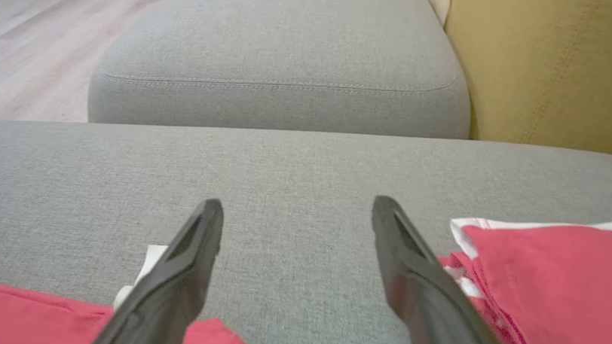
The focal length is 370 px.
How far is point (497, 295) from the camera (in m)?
0.153
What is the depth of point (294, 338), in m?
0.186
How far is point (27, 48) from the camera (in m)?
1.421
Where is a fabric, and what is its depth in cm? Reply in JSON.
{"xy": [329, 58], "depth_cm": 50.4}
